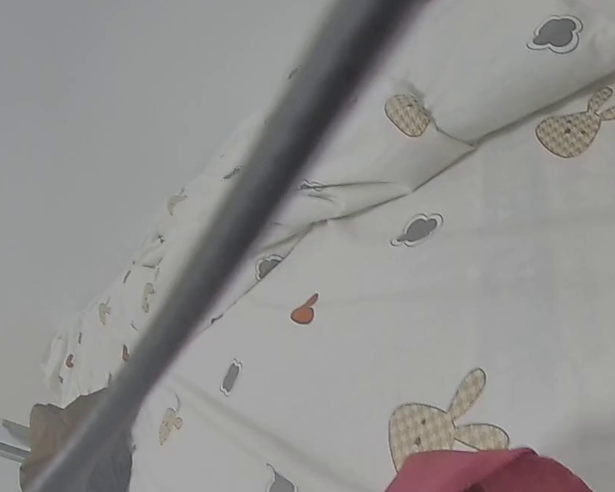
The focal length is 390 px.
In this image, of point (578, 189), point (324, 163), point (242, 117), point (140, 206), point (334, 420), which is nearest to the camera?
point (578, 189)

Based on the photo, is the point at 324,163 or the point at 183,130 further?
the point at 183,130

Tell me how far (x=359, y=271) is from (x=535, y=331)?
0.189 metres

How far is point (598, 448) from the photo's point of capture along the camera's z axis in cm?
13.2

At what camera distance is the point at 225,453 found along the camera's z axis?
382 millimetres

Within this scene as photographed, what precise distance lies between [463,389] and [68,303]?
4.879ft

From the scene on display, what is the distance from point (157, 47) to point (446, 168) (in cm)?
79.5

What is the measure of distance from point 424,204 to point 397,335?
0.131 m

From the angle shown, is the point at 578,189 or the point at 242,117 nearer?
the point at 578,189

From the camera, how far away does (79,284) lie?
1298 mm

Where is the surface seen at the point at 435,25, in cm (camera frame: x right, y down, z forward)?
(12.6, -25.3, 41.7)

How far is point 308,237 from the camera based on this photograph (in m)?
0.494

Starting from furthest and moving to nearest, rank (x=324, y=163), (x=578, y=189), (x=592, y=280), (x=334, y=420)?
(x=324, y=163) → (x=334, y=420) → (x=578, y=189) → (x=592, y=280)

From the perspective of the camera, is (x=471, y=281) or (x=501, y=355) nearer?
(x=501, y=355)

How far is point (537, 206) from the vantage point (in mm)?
252

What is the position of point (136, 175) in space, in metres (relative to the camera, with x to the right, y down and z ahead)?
(-0.451, -0.198, 1.067)

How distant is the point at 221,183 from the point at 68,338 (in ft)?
2.745

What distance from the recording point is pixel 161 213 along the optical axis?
1093mm

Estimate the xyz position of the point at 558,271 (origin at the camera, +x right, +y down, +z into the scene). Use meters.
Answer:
(0.151, 0.008, 0.209)

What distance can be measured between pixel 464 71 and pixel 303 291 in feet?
0.869

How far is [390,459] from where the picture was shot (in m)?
0.222

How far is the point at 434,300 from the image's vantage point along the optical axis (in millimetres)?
274

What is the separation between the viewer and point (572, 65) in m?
0.261
